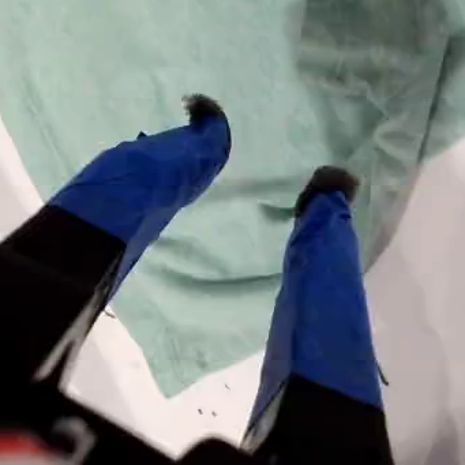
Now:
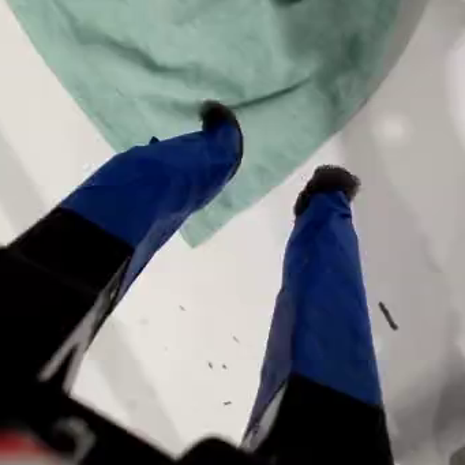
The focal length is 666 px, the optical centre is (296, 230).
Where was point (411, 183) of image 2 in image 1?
[406, 244]
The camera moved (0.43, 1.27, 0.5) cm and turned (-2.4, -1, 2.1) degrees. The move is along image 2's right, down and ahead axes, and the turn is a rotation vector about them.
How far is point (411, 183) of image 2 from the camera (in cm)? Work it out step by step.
Match in image 1: (406, 244)
Lens distortion: small
With the camera's turn undone = (406, 244) rotated by (2.4, 1, -2.1) degrees = (418, 212)
Parallax in y = 212 - 183 = 29 px
Pixels from centre = 212 - 230 = -18 px
Depth = (focal length * move down - pixels from centre * move ahead) / parallax = (666 * 1.27 - (-18) * 0.5) / 29 = (845.82 - (-9)) / 29 = 854.82 / 29 = 29.5 cm
